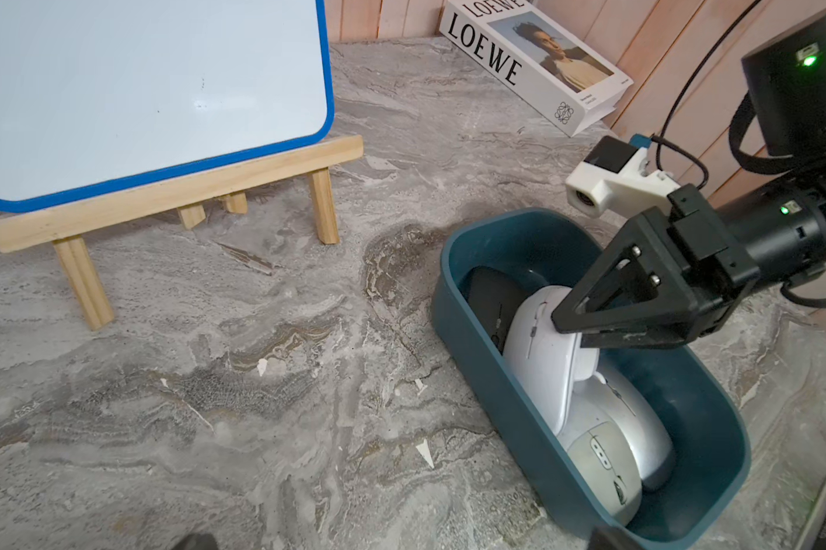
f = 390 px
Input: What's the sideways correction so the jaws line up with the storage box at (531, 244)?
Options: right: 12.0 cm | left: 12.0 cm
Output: right: 12.0 cm
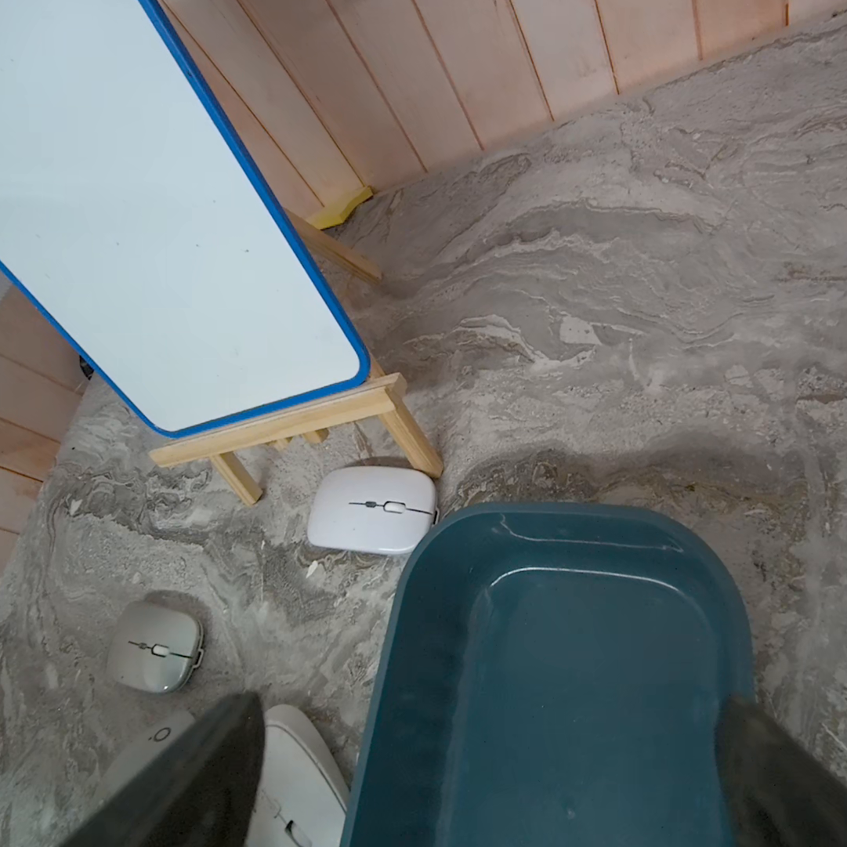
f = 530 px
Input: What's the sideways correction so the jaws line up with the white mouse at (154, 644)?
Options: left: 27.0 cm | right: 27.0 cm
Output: left: 27.0 cm
